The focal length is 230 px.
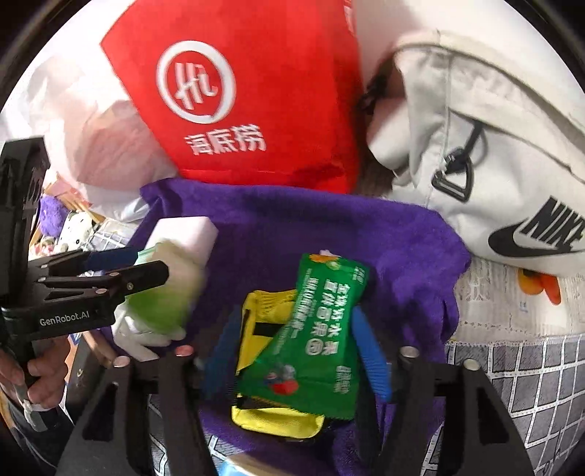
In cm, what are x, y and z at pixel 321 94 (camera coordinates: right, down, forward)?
(1.7, -10.5, 12.6)

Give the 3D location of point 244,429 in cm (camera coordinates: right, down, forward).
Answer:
(-3.5, 11.8, 11.0)

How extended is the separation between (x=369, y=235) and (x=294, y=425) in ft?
0.51

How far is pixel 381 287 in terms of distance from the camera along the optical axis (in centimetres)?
16.6

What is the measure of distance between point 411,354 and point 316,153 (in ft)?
0.51

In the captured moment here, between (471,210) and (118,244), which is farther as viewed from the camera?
(118,244)

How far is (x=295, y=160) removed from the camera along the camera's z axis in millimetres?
182

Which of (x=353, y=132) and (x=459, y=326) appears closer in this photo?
(x=459, y=326)

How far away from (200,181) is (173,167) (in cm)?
7.2

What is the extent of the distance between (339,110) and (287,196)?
9.4 centimetres

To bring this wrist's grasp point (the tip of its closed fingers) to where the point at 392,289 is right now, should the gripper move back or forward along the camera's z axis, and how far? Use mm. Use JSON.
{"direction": "forward", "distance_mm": 31}

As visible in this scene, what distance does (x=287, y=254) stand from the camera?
0.676 feet

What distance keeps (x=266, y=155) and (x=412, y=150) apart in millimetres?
124

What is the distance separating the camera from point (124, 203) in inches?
10.03

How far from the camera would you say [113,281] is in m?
0.11

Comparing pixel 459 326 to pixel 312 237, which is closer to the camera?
pixel 459 326

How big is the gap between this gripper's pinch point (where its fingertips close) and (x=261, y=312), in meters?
0.04

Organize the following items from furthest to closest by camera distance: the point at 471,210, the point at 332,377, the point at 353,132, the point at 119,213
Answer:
the point at 119,213 → the point at 353,132 → the point at 471,210 → the point at 332,377

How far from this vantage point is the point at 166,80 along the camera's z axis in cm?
13.2

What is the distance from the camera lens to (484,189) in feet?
0.38

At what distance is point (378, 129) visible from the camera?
0.16 m

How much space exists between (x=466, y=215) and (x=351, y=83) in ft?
0.46

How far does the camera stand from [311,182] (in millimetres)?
200

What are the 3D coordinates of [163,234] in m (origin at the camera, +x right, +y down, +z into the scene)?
(-0.145, -0.016, 0.214)

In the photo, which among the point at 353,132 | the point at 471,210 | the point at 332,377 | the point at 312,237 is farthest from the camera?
the point at 312,237

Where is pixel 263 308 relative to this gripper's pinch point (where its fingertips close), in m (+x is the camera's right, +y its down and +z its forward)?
(-0.025, 0.006, 0.028)

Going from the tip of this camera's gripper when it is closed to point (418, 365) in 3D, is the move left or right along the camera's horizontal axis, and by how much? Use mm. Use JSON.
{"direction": "right", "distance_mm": 42}
